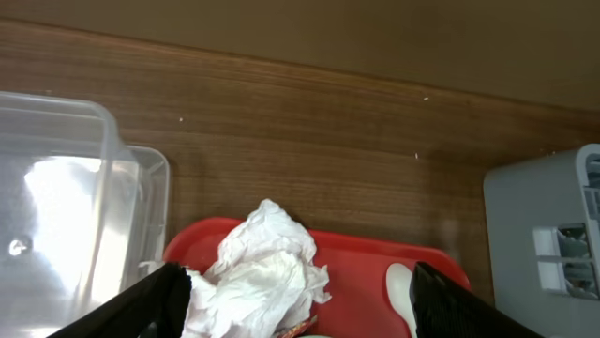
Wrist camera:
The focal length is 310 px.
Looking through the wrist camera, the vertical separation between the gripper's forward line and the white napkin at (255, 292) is 0.12 metres down.
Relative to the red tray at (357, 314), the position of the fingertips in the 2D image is higher.
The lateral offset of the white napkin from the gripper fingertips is 0.04 metres left.
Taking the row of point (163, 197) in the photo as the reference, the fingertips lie below it.
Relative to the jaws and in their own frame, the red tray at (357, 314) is 0.06 metres right, 0.18 metres down and 0.13 metres forward.
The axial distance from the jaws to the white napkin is 0.10 metres.
